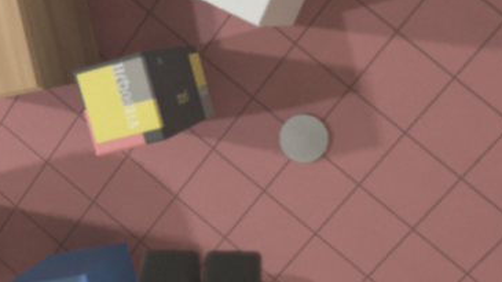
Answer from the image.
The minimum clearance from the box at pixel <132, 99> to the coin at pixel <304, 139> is 2.7 cm.
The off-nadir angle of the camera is 16°.
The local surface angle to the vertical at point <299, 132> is 90°.
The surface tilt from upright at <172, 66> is 0°.
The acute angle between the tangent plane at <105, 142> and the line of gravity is 90°.
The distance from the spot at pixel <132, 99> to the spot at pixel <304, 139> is 7.6 cm.
